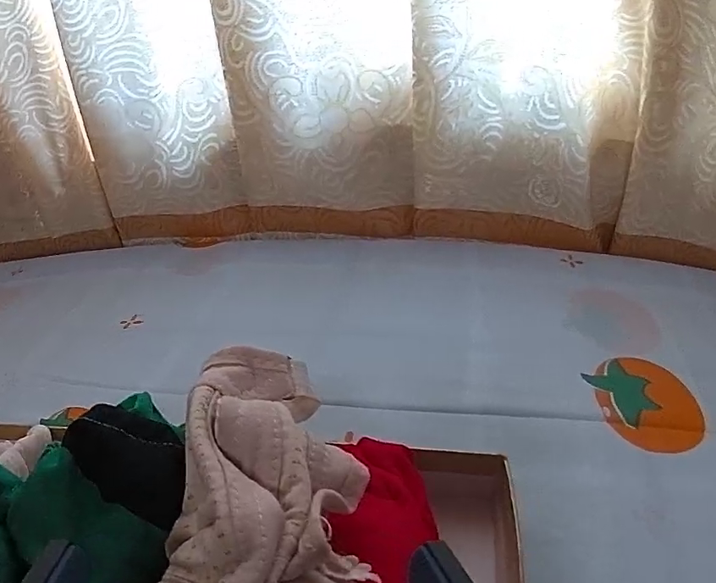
<question>Compute the norm of the vector from pixel (x=151, y=388) to the bed sheet at (x=409, y=352). Use centimeters. Just the number.</question>
<answer>16.9</answer>
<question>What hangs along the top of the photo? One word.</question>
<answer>Curtain</answer>
<question>What distance separates pixel (x=17, y=462) from the camera in centimeters? Just the number.</question>
<answer>20.3</answer>
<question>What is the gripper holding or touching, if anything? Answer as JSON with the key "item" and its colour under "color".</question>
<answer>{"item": "cloth", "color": "beige"}</answer>
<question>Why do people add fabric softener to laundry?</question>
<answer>To make clothes feel softer</answer>
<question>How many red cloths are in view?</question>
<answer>There is one red cloth.</answer>
